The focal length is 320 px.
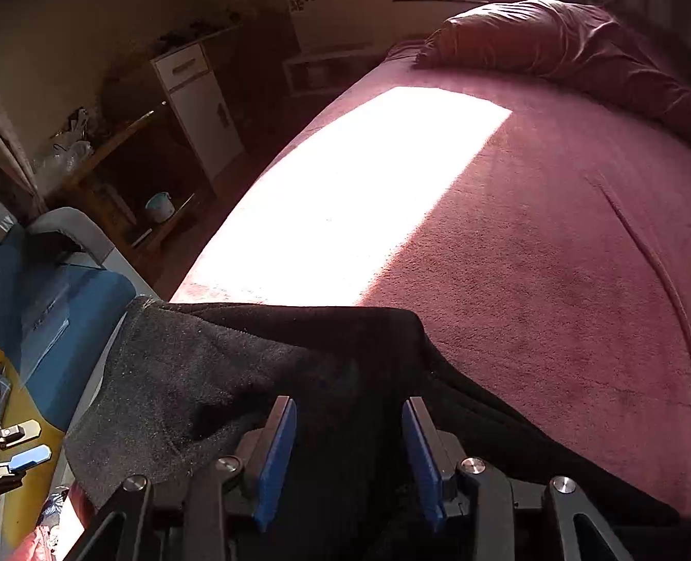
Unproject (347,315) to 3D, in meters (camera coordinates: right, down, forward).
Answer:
(0.001, 0.021, 0.187)

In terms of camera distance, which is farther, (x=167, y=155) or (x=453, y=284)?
(x=167, y=155)

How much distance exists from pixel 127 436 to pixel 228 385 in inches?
3.87

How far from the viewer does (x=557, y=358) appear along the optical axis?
0.171 meters

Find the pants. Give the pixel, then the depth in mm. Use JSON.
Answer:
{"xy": [206, 374], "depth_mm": 186}

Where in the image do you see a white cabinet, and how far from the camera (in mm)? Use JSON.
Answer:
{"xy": [196, 101], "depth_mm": 1145}

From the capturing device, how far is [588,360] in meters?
0.163

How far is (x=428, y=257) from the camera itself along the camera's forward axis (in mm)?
242

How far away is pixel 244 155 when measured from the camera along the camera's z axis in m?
1.473

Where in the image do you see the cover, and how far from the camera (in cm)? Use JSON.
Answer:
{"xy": [582, 271], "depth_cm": 20.4}

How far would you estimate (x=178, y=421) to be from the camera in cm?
17.2

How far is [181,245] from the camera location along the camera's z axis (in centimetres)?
118.2

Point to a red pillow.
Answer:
(556, 40)

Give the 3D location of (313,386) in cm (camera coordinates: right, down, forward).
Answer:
(-1.8, 5.9, 17.0)

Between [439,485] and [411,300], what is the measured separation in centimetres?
15.7

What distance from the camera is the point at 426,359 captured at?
165mm

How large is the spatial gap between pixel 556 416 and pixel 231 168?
154.9 cm

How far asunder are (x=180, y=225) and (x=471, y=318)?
1355 mm

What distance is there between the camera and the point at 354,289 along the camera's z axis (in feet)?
0.759

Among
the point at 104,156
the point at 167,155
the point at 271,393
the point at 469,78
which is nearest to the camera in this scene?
the point at 271,393

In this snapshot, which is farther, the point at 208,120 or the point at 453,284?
the point at 208,120
